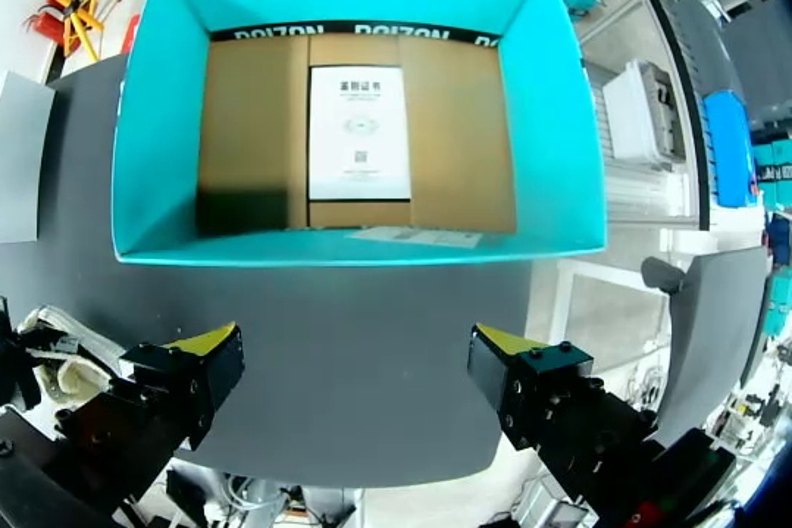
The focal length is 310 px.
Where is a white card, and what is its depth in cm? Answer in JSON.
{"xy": [359, 134], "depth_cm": 34.5}
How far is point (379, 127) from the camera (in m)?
0.345
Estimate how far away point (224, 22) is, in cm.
29.5
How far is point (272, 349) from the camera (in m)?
0.349
